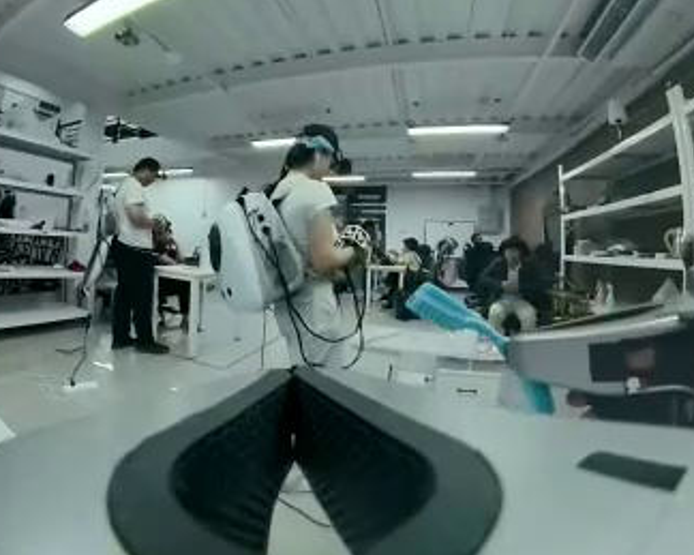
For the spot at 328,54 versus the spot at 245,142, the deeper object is the spot at 245,142.
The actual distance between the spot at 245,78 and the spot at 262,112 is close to 4.1 feet.
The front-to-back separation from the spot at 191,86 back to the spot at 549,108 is 2.1 feet.
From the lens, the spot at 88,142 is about 9.2 feet away.
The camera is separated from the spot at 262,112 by 12.9 feet.
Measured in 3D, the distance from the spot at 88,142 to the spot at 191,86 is 4.8 feet.
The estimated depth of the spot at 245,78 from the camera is 9.0 feet.
